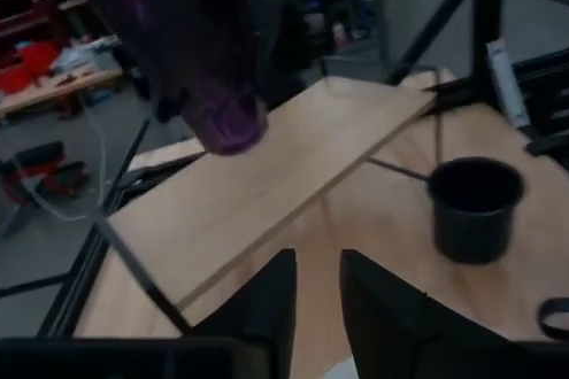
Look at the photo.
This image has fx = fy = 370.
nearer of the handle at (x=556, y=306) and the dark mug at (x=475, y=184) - the handle
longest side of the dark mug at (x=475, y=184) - 0.125 m
